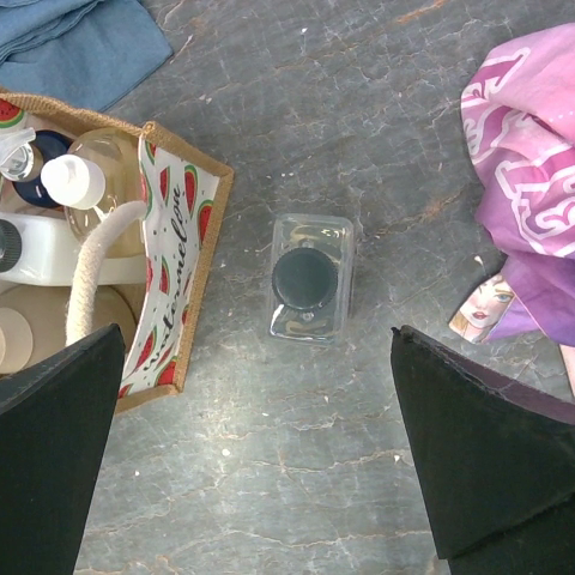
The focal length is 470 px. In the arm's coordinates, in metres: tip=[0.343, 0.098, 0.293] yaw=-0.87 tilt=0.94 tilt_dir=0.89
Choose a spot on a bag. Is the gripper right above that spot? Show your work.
Bag: pixel (185, 185)
Spot straight below the gripper: (307, 325)
Offset right in the image ~ -0.113 m
Offset up in the image ~ 0.108 m
Image right, in the arm's axes = (cos(yaw), sin(yaw)) = (cos(-0.87), sin(-0.87)) = (0.645, -0.764)
Image up, in the arm's axes = (-sin(yaw), cos(yaw)) = (0.764, 0.645)
Move = offset right * image right + offset up * image up = -0.113 * (0.645, -0.764) + 0.108 * (0.764, 0.645) = (0.010, 0.156) m
Target = tip + move = (0.343, 0.098) + (0.010, 0.156) = (0.353, 0.254) m
Distance to move = sqrt(0.010**2 + 0.156**2) = 0.156 m
Lined up (within 0.02 m)? 0.156 >= 0.02, so no
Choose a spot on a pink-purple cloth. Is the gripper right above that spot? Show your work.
Pink-purple cloth: pixel (552, 110)
Spot straight below the gripper: (307, 325)
Offset right in the image ~ 0.155 m
Offset up in the image ~ 0.142 m
Image right, in the arm's axes = (cos(yaw), sin(yaw)) = (cos(-0.87), sin(-0.87)) = (0.645, -0.764)
Image up, in the arm's axes = (-sin(yaw), cos(yaw)) = (0.764, 0.645)
Move = offset right * image right + offset up * image up = 0.155 * (0.645, -0.764) + 0.142 * (0.764, 0.645) = (0.208, -0.027) m
Target = tip + move = (0.343, 0.098) + (0.208, -0.027) = (0.551, 0.071) m
Distance to move = sqrt(0.208**2 + (-0.027)**2) = 0.210 m
Lined up (within 0.02 m)? 0.210 >= 0.02, so no
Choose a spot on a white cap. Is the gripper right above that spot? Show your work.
White cap: pixel (73, 180)
Spot straight below the gripper: (307, 325)
Offset right in the image ~ -0.135 m
Offset up in the image ~ 0.085 m
Image right, in the arm's axes = (cos(yaw), sin(yaw)) = (cos(-0.87), sin(-0.87)) = (0.645, -0.764)
Image up, in the arm's axes = (-sin(yaw), cos(yaw)) = (0.764, 0.645)
Move = offset right * image right + offset up * image up = -0.135 * (0.645, -0.764) + 0.085 * (0.764, 0.645) = (-0.022, 0.158) m
Target = tip + move = (0.343, 0.098) + (-0.022, 0.158) = (0.321, 0.256) m
Distance to move = sqrt((-0.022)**2 + 0.158**2) = 0.160 m
Lined up (within 0.02 m)? 0.160 >= 0.02, so no
